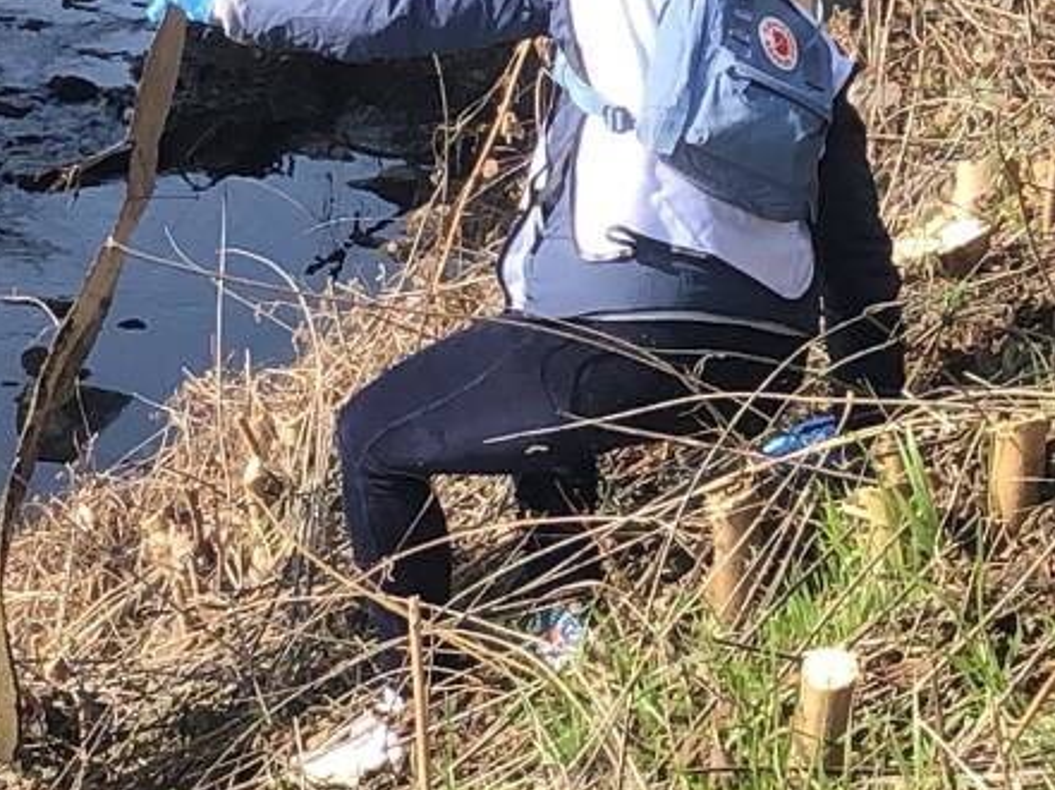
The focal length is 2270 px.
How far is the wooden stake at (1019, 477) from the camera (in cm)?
391.6
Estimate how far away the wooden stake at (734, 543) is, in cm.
386.7
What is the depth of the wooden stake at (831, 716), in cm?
333.2
